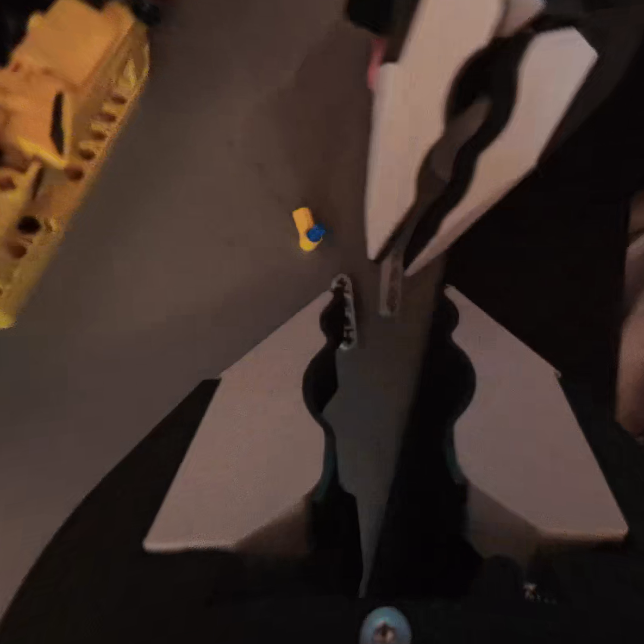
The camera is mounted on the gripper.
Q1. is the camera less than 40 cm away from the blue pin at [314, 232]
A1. Yep

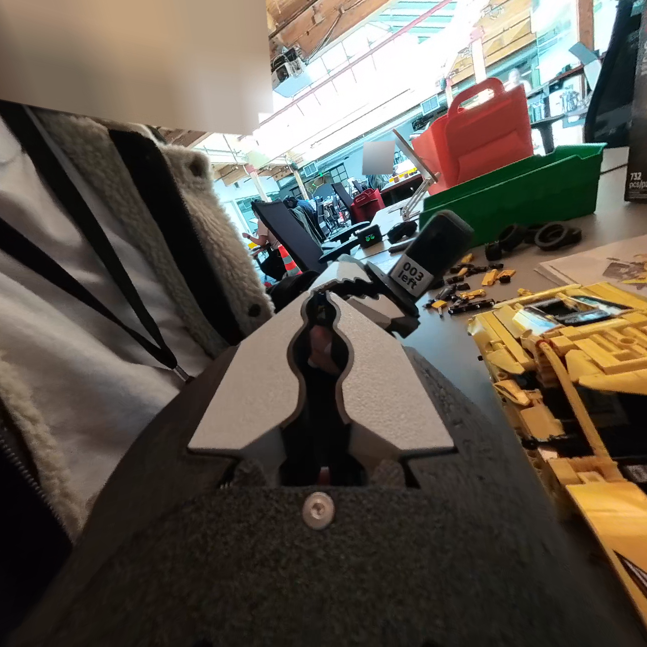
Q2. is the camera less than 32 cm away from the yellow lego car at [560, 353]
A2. Yep

